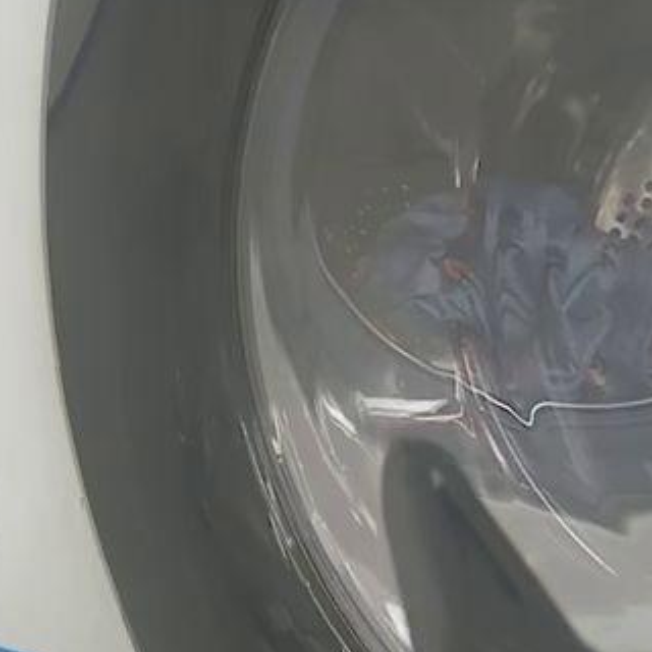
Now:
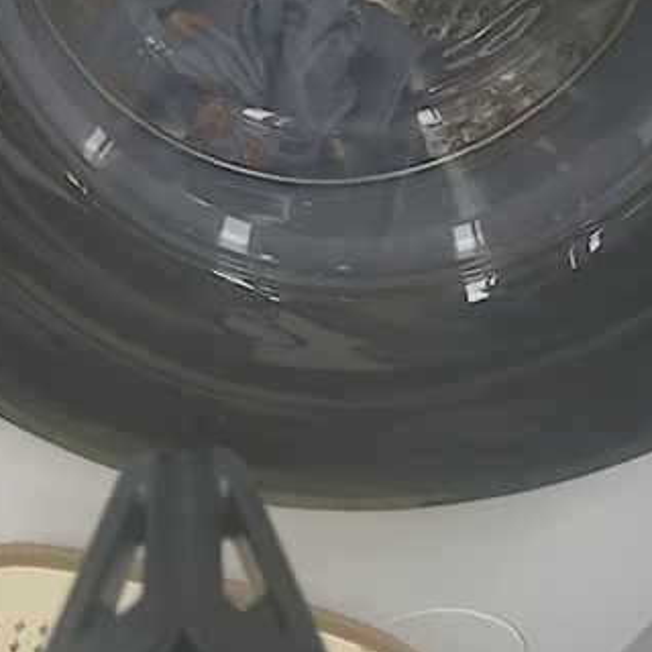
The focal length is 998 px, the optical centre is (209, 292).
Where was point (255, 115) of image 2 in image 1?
[521, 348]
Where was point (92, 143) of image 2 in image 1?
[385, 385]
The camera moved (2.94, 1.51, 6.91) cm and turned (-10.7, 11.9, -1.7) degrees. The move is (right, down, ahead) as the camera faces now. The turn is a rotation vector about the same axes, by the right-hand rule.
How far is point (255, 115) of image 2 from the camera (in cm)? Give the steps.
Match in image 1: (521, 348)
Lens distortion: small
With the camera's turn undone = (521, 348) rotated by (10.7, -11.9, 1.7) degrees = (306, 168)
Parallax in y = 168 - 115 = 53 px
Pixels from centre = 168 - 292 = -124 px
Depth = (focal length · move down - pixels from centre · move ahead) / parallax = (998 · 1.51 - (-124) · 6.91) / 53 = (1506.98 - (-856.84)) / 53 = 2363.82 / 53 = 44.6 cm
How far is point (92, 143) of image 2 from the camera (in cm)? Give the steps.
Match in image 1: (385, 385)
Lens distortion: small
With the camera's turn undone = (385, 385) rotated by (10.7, -11.9, 1.7) degrees = (175, 199)
Parallax in x = 175 - 92 = 83 px
Pixels from centre = 175 - 209 = -34 px
Depth = (focal length · move right - pixels from centre · move ahead) / parallax = (998 · 2.94 - (-34) · 6.91) / 83 = (2934.12 - (-234.94)) / 83 = 3169.06 / 83 = 38.2 cm
